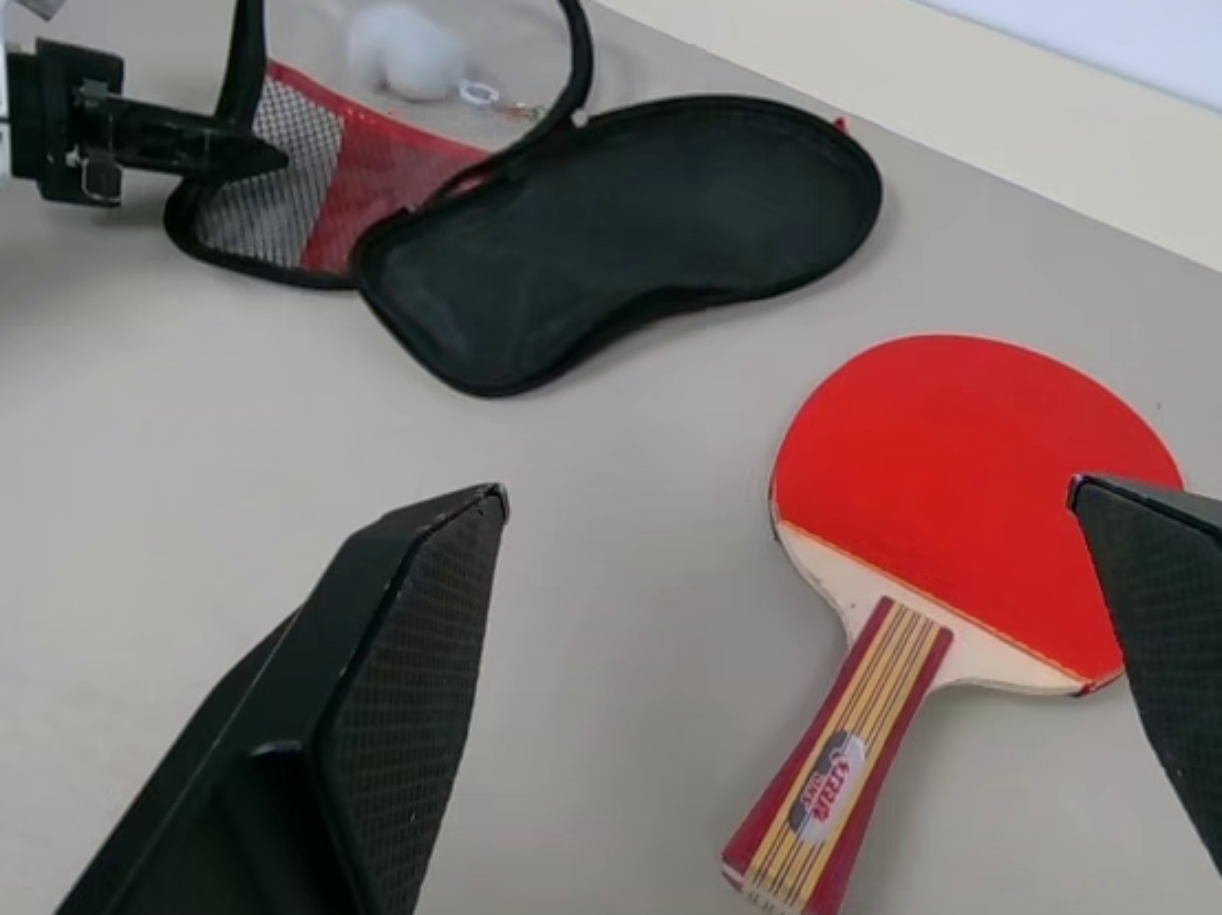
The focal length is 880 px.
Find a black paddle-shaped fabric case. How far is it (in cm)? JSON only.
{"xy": [640, 217], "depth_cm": 41.7}
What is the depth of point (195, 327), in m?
0.36
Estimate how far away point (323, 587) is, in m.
0.07
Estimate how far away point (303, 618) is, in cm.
7.0
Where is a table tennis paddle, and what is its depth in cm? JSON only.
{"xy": [929, 464], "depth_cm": 33.0}
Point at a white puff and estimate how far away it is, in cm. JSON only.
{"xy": [404, 51], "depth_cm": 46.6}
